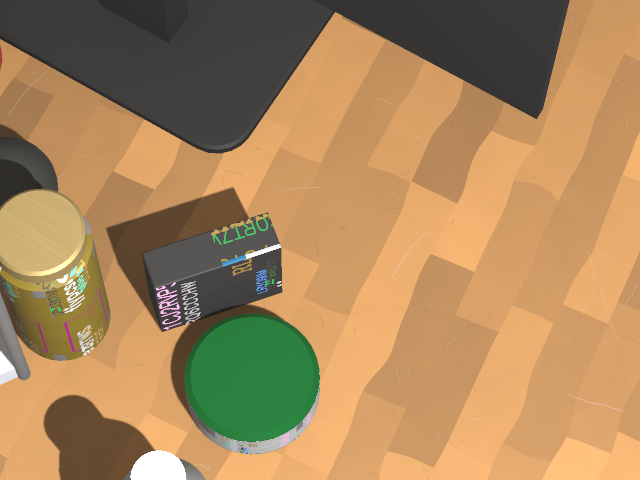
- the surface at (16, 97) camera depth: 1.37 meters
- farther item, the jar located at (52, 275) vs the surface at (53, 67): the surface at (53, 67)
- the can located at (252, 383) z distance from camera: 1.26 meters
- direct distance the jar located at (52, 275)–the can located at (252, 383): 0.16 meters
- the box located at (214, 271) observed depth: 1.25 meters
